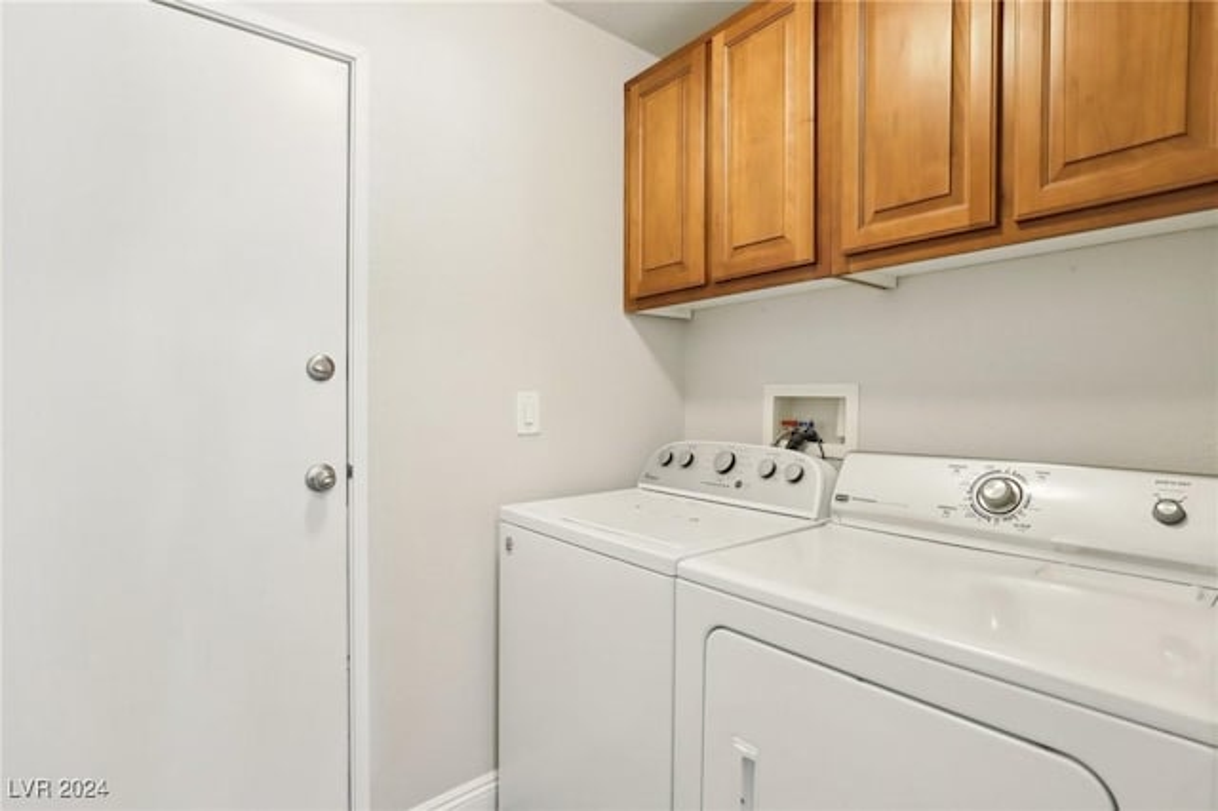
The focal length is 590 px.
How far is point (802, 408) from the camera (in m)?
1.747
